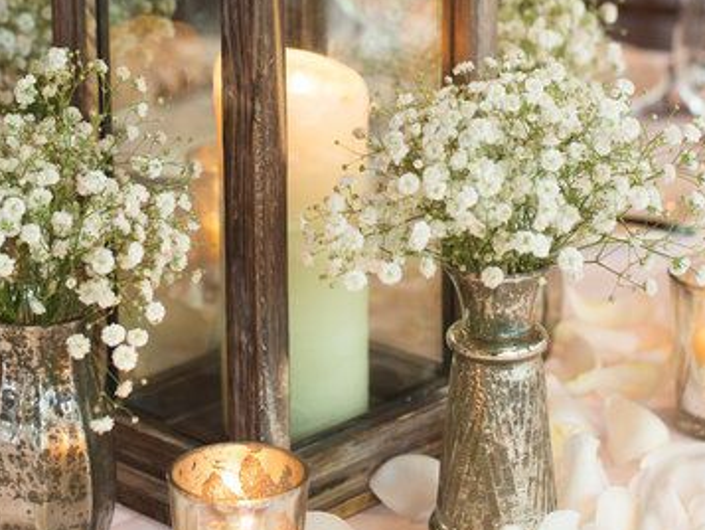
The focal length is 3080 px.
> What's the end-to-end length of the white pillar candle at (309, 295), in meters?
Best guess, 0.16 m.
> Distance of the white pillar candle at (309, 295) from the lens, in meters?
The depth is 1.28 m.
> What's the camera's distance to the hammered metal vase at (492, 426), in meters?
I'd estimate 1.21 m.
